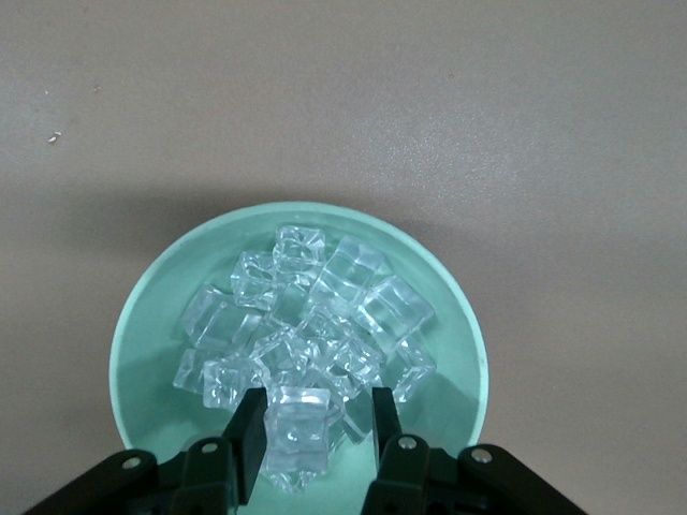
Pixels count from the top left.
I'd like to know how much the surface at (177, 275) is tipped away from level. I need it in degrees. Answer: ~50 degrees
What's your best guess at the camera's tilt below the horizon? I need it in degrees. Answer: ~81 degrees
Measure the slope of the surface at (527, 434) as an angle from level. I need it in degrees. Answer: ~0 degrees
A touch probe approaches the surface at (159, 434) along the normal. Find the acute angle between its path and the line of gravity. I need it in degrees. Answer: ~64 degrees
